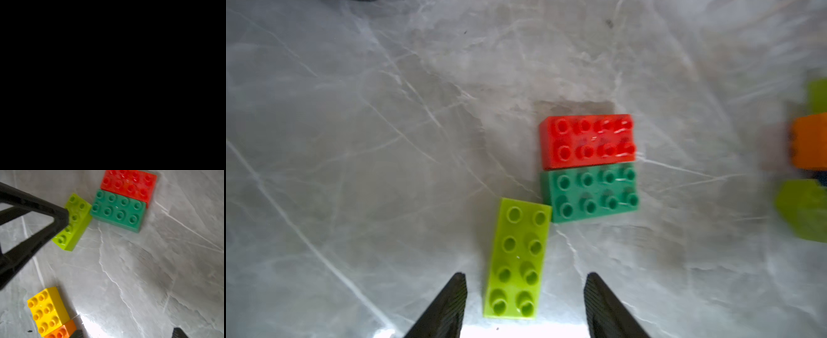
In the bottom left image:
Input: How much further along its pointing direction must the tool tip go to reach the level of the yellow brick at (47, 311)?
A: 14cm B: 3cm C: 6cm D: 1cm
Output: C
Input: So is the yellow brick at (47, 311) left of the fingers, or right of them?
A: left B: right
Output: A
